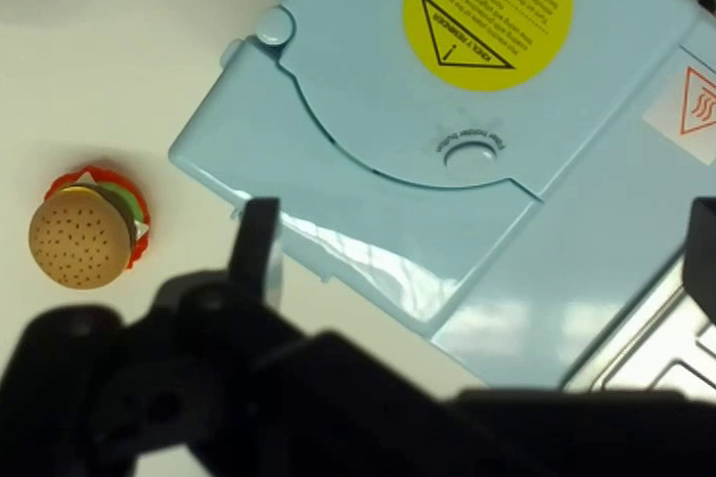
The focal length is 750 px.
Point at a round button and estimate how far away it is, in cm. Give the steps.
Position in the image: (470, 157)
Edge pixels: (445, 157), (495, 157)
Size in pixels = 495 - 445 = 50 px
Physical size: about 2.0 cm
Distance = focal length * physical size / size in pixels = 750 * 2.0 / 50 = 30.0 cm
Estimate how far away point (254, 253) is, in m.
0.13
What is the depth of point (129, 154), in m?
0.54
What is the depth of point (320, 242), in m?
0.32
